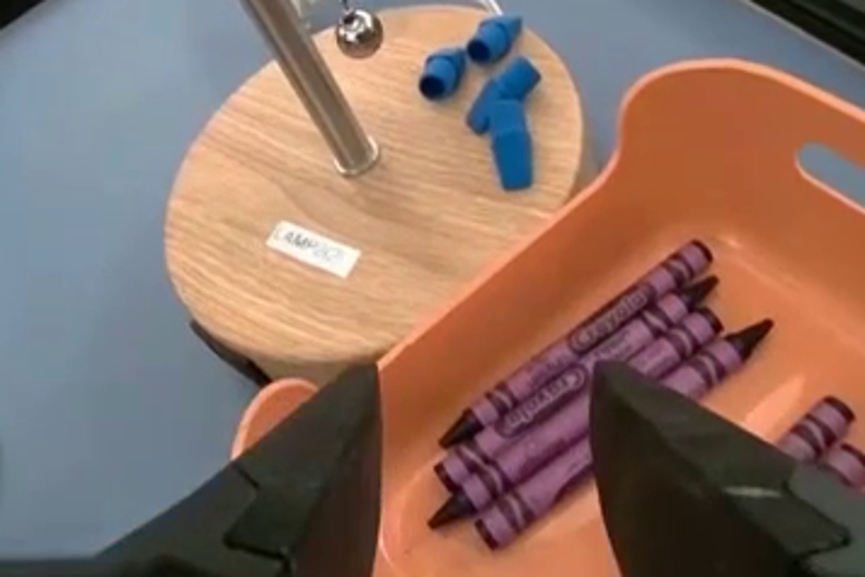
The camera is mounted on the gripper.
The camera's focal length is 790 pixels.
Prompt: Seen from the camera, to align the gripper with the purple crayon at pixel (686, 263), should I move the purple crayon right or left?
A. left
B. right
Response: A

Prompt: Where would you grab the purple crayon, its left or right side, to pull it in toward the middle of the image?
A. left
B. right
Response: A

